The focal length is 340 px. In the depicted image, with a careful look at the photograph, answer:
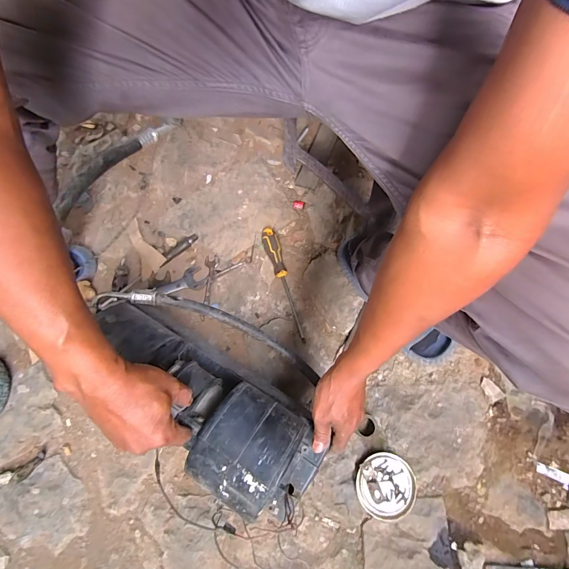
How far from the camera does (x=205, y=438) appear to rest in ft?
1.281

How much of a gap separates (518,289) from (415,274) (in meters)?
0.081

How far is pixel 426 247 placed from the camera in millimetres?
279

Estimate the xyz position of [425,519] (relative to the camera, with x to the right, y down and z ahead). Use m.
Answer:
(0.247, 0.411, 0.601)

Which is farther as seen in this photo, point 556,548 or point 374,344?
point 556,548

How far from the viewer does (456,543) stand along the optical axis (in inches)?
23.49

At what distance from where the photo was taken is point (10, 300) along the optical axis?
0.259 m

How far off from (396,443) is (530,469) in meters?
0.242

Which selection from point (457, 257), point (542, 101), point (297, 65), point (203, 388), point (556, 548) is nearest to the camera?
point (542, 101)

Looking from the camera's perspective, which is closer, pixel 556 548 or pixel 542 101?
pixel 542 101

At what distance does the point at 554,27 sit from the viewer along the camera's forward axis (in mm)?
161

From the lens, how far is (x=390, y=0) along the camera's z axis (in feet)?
0.789

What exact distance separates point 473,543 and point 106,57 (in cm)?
88.7

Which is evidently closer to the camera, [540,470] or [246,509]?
[246,509]

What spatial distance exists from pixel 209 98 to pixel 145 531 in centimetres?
72.4

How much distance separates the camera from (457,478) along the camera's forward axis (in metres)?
0.617

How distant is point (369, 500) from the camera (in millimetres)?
600

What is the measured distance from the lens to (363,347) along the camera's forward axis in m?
0.380

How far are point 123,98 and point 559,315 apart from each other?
48.0cm

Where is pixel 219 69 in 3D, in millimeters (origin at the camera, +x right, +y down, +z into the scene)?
(-72, -237, 379)

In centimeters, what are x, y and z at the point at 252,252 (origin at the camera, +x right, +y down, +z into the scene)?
(-7.1, -7.1, 75.6)

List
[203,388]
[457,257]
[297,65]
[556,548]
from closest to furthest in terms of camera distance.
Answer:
1. [457,257]
2. [297,65]
3. [203,388]
4. [556,548]

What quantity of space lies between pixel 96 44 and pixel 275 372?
55.6cm
